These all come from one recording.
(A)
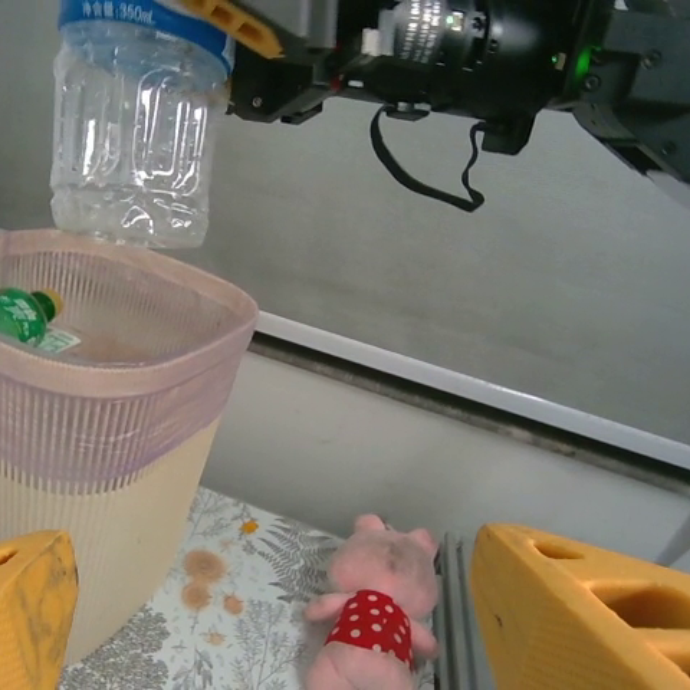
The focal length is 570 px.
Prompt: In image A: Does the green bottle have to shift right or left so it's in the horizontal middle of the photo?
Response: right

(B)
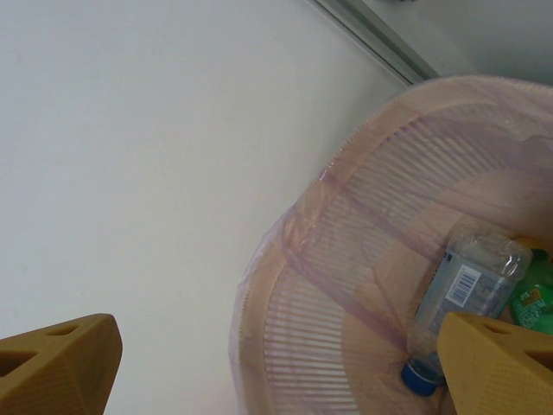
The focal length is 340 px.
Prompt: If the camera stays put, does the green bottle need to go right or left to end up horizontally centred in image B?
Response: left

